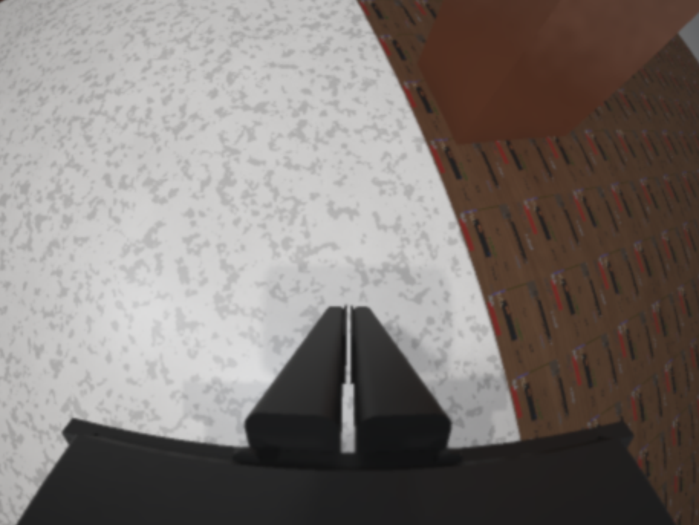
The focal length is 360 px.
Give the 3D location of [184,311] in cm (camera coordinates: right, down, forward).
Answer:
(-6.5, 1.9, 13.2)

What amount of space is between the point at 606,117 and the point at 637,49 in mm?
809

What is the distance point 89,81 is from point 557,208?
55.89 inches

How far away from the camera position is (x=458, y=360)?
5.59 inches

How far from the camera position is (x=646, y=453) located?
3.332ft

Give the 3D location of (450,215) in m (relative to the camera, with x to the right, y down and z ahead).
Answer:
(0.045, -0.021, 0.158)

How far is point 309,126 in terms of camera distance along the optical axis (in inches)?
6.33

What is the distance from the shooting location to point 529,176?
4.043 ft

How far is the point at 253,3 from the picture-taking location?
181 millimetres

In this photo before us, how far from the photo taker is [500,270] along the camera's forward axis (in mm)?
1113

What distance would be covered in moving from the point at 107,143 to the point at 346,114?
12.0 centimetres

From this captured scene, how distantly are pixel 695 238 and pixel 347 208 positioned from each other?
7.400ft

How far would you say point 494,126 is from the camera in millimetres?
1127

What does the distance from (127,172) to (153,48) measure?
0.281 feet

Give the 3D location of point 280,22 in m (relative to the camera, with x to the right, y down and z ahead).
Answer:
(-0.040, -0.141, 0.178)

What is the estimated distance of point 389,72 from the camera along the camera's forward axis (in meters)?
0.18

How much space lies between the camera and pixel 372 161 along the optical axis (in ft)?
0.53

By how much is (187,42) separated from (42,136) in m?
0.10

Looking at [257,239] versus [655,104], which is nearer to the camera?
[257,239]
